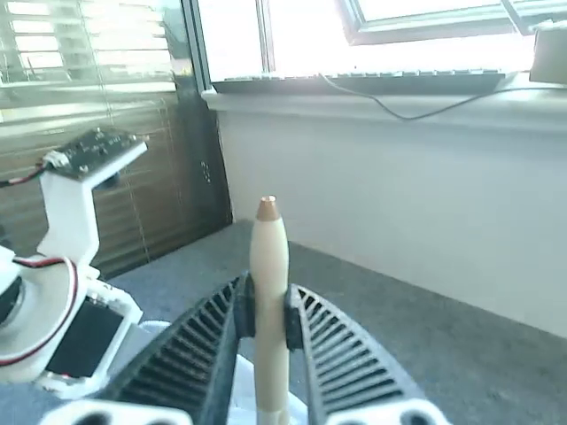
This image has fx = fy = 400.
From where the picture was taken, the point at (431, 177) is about 51.3 cm away.
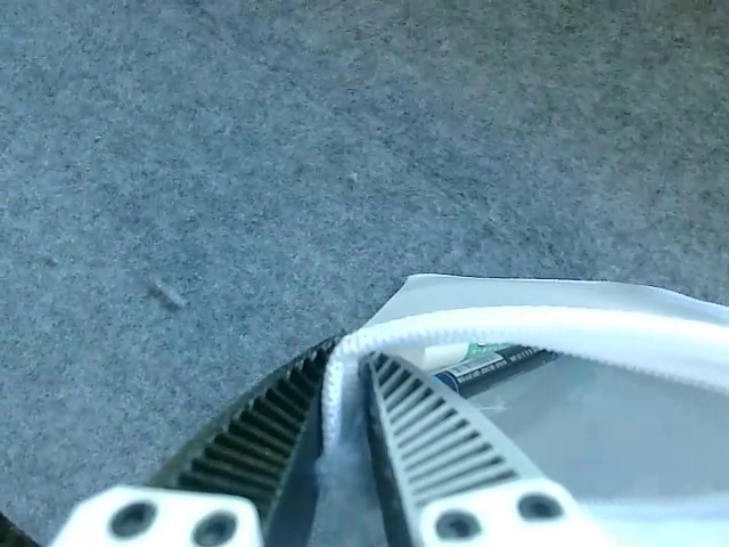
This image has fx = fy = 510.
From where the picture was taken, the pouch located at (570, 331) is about 10.2 cm away.
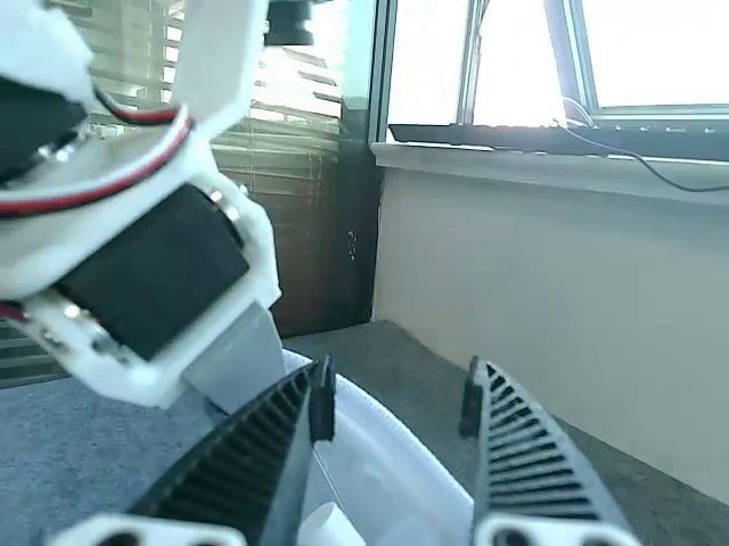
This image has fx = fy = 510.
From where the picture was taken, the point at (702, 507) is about 40.9 cm away.
